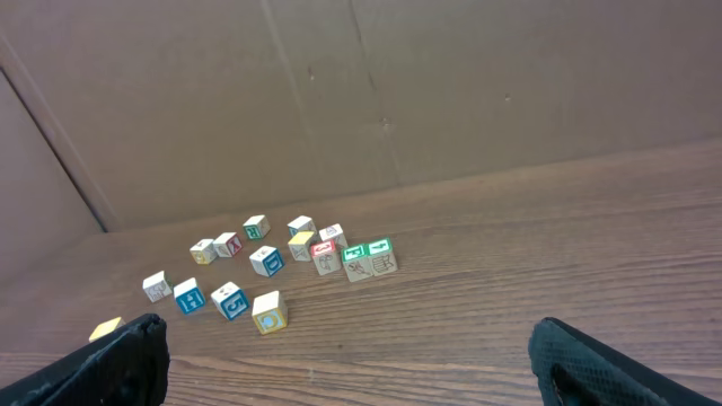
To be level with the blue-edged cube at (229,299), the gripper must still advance 0.279 metres.
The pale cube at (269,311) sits 0.323 metres from the gripper's fingertips.
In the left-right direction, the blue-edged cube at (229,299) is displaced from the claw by 0.157 metres to the left.
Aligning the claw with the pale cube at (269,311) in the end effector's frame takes 0.097 metres to the left and 0.199 metres down.
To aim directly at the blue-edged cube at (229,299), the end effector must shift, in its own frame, down.
